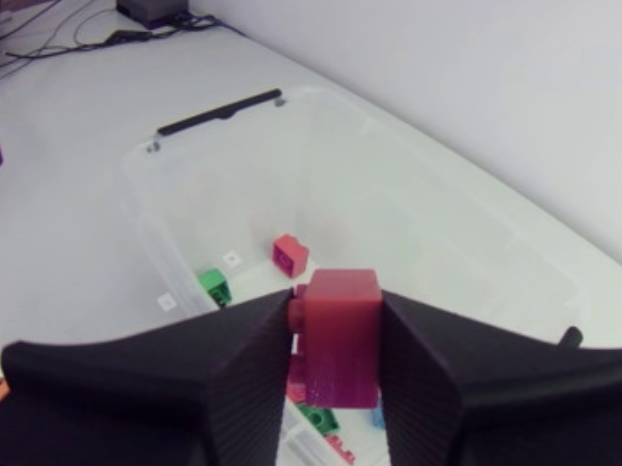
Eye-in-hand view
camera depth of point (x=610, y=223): 18.0 inches
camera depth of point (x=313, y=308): 3.9 inches
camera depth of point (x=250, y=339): 2.5 inches
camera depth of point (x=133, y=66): 27.1 inches
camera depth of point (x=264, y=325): 2.9 inches
